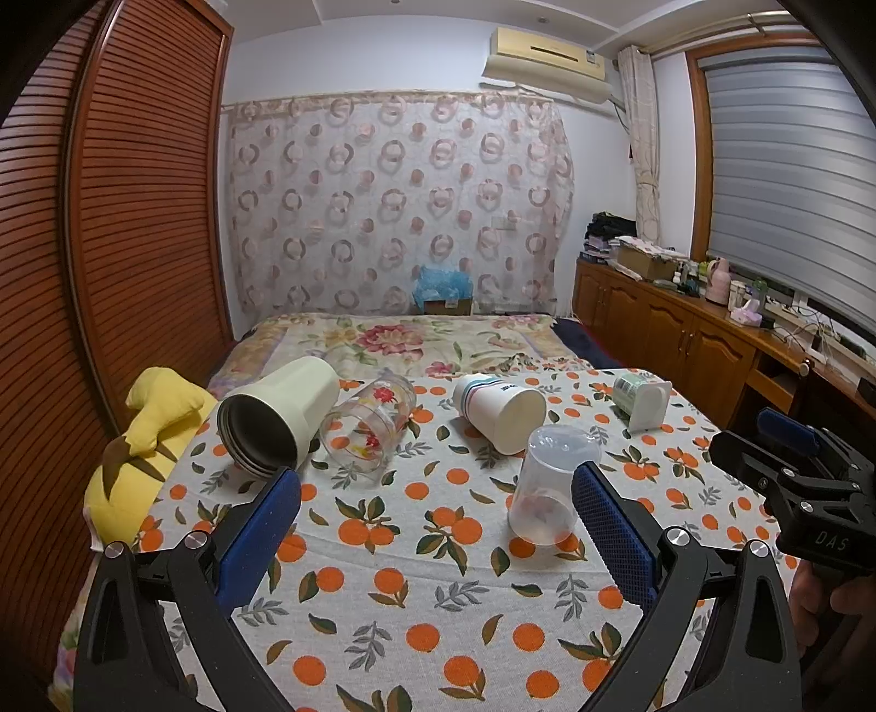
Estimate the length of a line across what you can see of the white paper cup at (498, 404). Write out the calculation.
True span: about 5.8 cm
Edges: (479, 431), (514, 383)
Apparent span = sqrt((514 - 479)^2 + (431 - 383)^2) = 59 px
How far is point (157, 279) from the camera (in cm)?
70.9
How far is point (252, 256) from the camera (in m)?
1.918
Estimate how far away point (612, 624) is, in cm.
15.9
